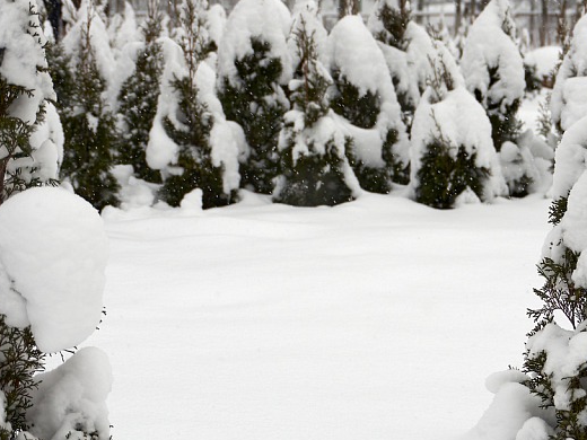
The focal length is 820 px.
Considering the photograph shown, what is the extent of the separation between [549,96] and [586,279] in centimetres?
837

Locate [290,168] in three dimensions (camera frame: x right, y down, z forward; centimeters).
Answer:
(-3, -60, 973)

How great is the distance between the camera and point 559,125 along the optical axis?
32.9 feet

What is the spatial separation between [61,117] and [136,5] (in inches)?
1585

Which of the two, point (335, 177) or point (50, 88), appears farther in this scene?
point (335, 177)

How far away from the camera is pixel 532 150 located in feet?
35.0

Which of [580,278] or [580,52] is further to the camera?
[580,52]

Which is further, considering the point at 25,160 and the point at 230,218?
the point at 230,218

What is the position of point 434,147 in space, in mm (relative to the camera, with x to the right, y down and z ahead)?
(1631, -845, 9436)

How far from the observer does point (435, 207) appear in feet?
31.5

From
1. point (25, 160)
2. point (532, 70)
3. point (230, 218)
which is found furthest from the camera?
point (532, 70)

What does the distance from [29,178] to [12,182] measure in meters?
0.21

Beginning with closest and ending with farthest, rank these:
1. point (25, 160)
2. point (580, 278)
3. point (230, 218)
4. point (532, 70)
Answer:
point (580, 278)
point (25, 160)
point (230, 218)
point (532, 70)

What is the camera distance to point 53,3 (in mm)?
16612

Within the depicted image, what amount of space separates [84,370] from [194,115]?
22.1 ft

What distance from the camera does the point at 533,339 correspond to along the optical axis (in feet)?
11.6

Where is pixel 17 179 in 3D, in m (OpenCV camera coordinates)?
(-1.22, -0.18, 3.77)

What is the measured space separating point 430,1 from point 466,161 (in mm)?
54699

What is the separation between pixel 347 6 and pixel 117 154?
3820mm

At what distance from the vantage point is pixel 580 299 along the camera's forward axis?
133 inches

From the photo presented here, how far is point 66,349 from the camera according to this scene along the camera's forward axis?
3097mm

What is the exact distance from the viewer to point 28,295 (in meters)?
2.89

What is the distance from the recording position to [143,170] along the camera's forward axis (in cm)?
1073
